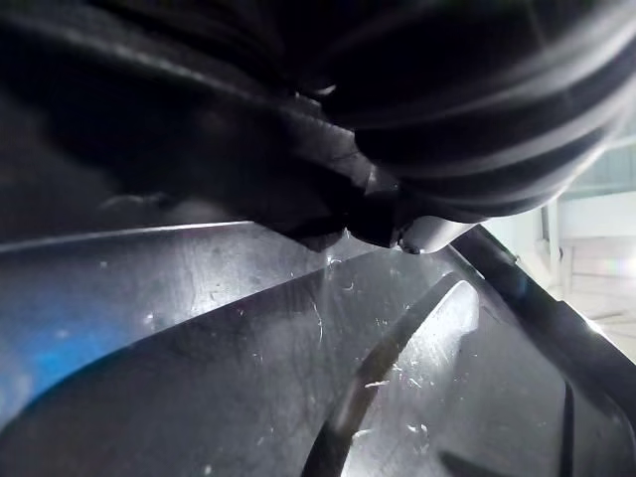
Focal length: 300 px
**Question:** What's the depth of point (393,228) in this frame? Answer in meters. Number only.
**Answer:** 0.101

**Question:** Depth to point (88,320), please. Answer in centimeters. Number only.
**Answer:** 6.6

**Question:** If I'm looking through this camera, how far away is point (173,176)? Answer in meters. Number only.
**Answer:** 0.076

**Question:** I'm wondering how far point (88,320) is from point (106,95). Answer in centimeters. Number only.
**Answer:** 4.7

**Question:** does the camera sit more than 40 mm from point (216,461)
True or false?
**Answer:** true

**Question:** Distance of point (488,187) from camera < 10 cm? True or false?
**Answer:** true

